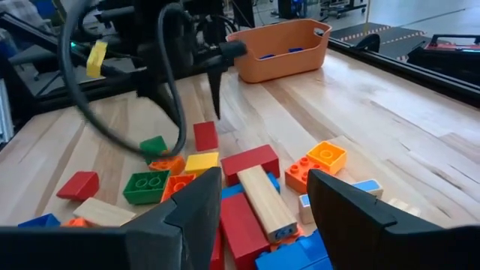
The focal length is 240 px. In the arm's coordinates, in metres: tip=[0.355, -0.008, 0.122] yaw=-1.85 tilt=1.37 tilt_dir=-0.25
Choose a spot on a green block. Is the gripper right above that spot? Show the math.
Green block: pixel (145, 186)
Spot straight below the gripper: below the image
Gap right in the image: about -0.140 m
Gap up in the image: about 0.120 m
Image right, in the arm's axes = (cos(yaw), sin(yaw)) = (cos(-1.85), sin(-1.85)) = (-0.276, -0.961)
Image up, in the arm's axes = (-sin(yaw), cos(yaw)) = (0.961, -0.276)
Move = gap right * image right + gap up * image up = -0.140 * (-0.276, -0.961) + 0.120 * (0.961, -0.276) = (0.154, 0.101) m
New position = tip + move = (0.355, -0.008) + (0.154, 0.101) = (0.509, 0.093) m
Distance to move = sqrt(0.154^2 + 0.101^2) = 0.184 m
Lined up (within 0.02 m)? 0.184 >= 0.02, so no
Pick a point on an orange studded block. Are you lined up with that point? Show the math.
Orange studded block: pixel (297, 172)
Spot straight below the gripper: below the image
Gap right in the image: about 0.029 m
Gap up in the image: about 0.116 m
Image right, in the arm's axes = (cos(yaw), sin(yaw)) = (cos(-1.85), sin(-1.85)) = (-0.276, -0.961)
Image up, in the arm's axes = (-sin(yaw), cos(yaw)) = (0.961, -0.276)
Move = gap right * image right + gap up * image up = 0.029 * (-0.276, -0.961) + 0.116 * (0.961, -0.276) = (0.103, -0.060) m
New position = tip + move = (0.355, -0.008) + (0.103, -0.060) = (0.458, -0.068) m
Distance to move = sqrt(0.103^2 + (-0.060)^2) = 0.119 m
Lined up (within 0.02 m)? 0.119 >= 0.02, so no
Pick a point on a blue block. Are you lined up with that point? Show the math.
Blue block: pixel (47, 220)
Spot straight below the gripper: below the image
Gap right in the image: about -0.233 m
Gap up in the image: about 0.081 m
Image right, in the arm's axes = (cos(yaw), sin(yaw)) = (cos(-1.85), sin(-1.85)) = (-0.276, -0.961)
Image up, in the arm's axes = (-sin(yaw), cos(yaw)) = (0.961, -0.276)
Move = gap right * image right + gap up * image up = -0.233 * (-0.276, -0.961) + 0.081 * (0.961, -0.276) = (0.142, 0.202) m
New position = tip + move = (0.355, -0.008) + (0.142, 0.202) = (0.497, 0.194) m
Distance to move = sqrt(0.142^2 + 0.202^2) = 0.247 m
Lined up (within 0.02 m)? 0.247 >= 0.02, so no
